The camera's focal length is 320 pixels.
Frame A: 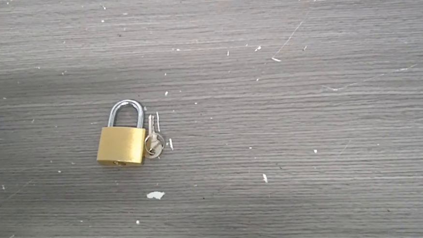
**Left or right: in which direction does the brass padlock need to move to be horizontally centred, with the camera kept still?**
right

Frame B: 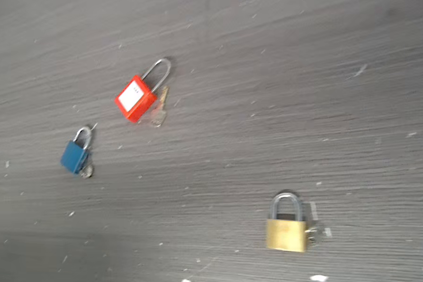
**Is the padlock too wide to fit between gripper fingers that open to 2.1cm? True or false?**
True

